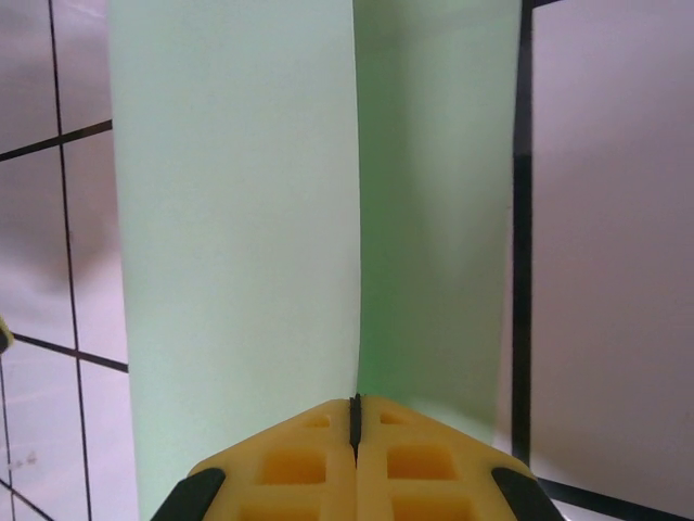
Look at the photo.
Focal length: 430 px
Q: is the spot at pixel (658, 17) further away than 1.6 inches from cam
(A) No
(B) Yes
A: B
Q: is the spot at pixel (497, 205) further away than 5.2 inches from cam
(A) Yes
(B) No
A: B
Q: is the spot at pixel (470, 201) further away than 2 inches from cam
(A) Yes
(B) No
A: A
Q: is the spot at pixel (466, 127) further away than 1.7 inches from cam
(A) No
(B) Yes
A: B
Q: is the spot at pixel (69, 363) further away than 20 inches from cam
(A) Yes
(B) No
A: B
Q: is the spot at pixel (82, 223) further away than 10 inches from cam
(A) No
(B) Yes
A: A
